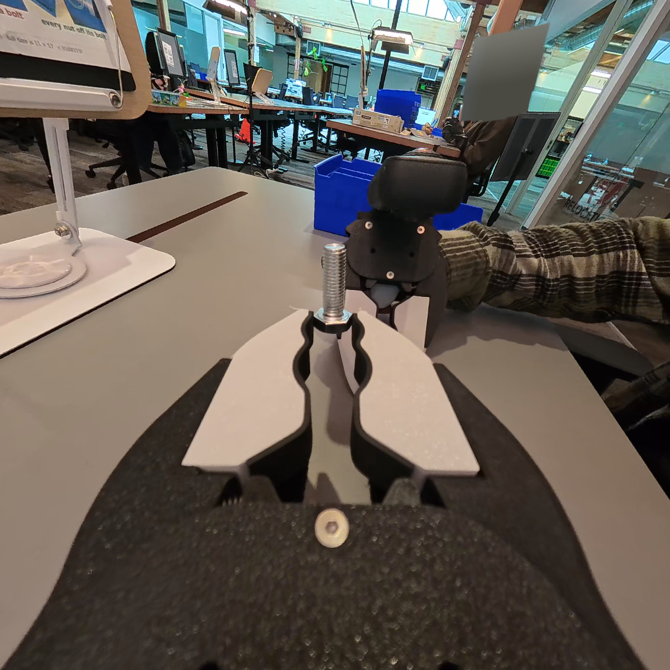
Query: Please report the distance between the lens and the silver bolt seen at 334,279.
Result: Roughly 11.8 centimeters from the viewpoint.
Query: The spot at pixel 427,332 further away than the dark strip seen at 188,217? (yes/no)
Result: no
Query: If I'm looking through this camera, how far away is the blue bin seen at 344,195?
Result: The depth is 47.4 centimeters.
